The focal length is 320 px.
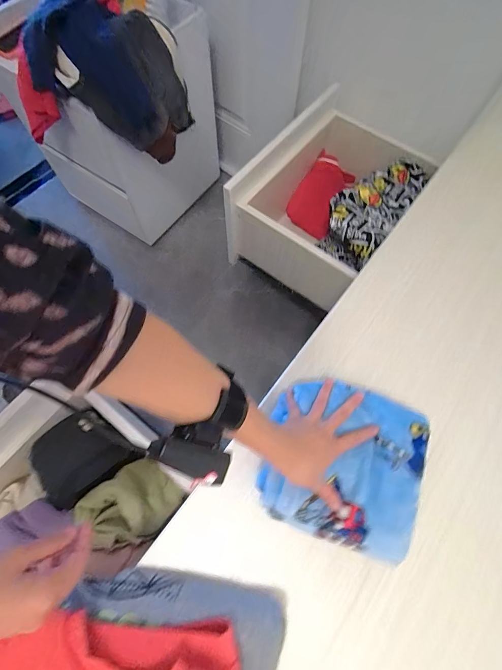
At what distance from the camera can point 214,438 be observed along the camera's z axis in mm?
297

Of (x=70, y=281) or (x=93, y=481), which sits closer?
(x=70, y=281)

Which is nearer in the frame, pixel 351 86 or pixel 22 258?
pixel 22 258

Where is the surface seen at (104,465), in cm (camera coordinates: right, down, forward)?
(-29.2, 26.2, 64.2)

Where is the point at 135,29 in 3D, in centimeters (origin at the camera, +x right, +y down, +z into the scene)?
(-23.8, -63.1, 66.2)

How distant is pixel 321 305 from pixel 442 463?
0.47 metres

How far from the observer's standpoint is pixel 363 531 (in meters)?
0.39

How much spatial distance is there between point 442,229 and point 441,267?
0.263 ft

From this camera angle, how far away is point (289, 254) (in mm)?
795

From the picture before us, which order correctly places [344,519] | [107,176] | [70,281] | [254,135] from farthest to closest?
[254,135] > [107,176] > [344,519] > [70,281]

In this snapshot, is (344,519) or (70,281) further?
(344,519)

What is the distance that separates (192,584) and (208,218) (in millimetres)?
1067

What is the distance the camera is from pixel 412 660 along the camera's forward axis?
0.41m

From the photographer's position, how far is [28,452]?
0.61 m

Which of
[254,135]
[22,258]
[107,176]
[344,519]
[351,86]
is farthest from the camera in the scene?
[254,135]

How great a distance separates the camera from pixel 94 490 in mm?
595

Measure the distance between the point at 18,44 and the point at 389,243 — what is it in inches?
33.64

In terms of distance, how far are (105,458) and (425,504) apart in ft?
1.91

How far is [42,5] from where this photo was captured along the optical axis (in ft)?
2.01

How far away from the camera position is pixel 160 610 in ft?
1.24

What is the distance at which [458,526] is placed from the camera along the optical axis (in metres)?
0.47

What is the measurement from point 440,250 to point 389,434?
0.38 meters

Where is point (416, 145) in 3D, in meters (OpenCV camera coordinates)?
(0.485, -0.557, 0.941)
